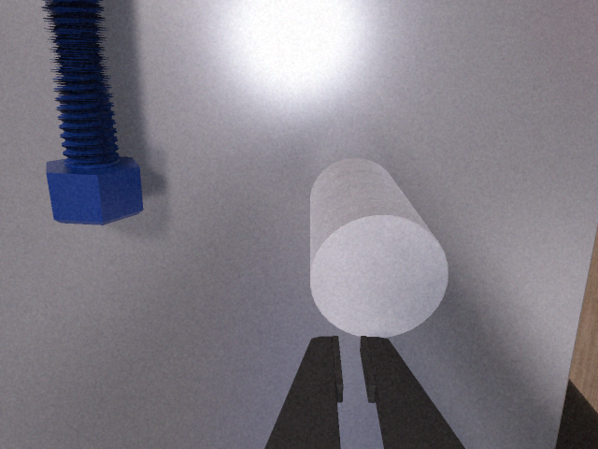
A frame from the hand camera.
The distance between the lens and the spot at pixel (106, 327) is 20.9 cm.
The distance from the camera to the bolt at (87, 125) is 15.2 cm.
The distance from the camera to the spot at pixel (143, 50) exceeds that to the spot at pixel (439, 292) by 4.8 cm.
